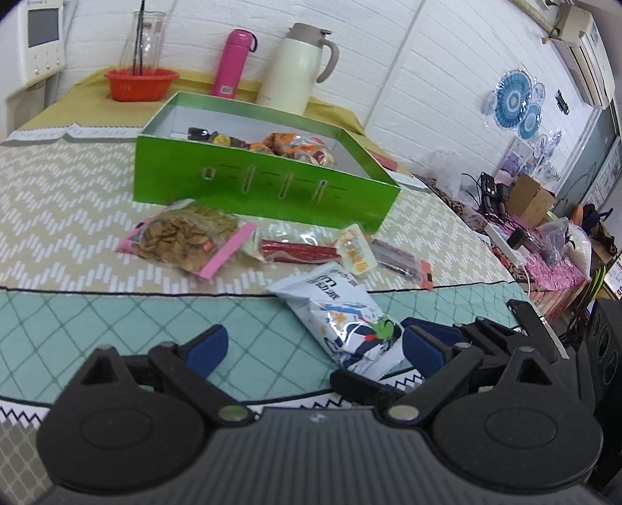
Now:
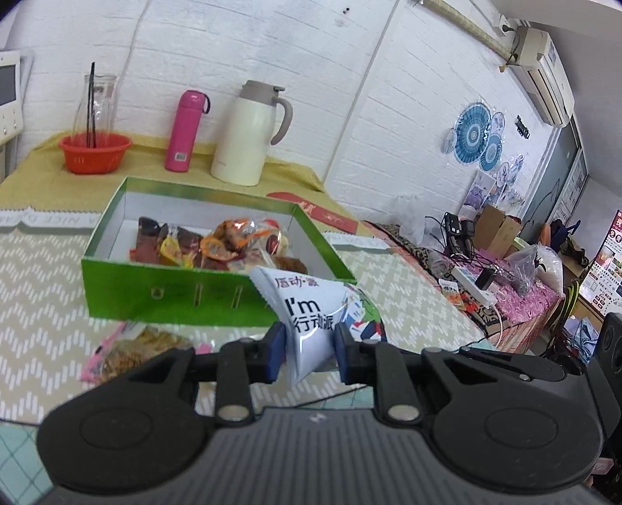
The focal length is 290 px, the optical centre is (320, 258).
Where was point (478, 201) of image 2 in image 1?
[514, 168]
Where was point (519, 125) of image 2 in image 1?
[559, 99]
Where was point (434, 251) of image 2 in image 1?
[468, 207]
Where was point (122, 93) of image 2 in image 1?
[169, 31]
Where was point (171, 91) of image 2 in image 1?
[218, 31]
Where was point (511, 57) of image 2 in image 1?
[553, 31]
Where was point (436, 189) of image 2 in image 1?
[474, 149]
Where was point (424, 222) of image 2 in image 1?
[460, 178]
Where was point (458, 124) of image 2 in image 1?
[499, 89]
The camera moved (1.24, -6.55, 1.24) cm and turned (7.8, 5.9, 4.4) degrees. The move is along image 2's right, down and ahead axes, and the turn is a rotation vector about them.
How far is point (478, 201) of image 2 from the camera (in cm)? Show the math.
Match in image 1: (514, 168)
Lens distortion: too large to triangulate
Depth by eye ≈ 142.8 cm
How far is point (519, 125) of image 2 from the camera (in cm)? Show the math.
Match in image 1: (559, 99)
Lens distortion: too large to triangulate
Depth by eye ≈ 126.4 cm
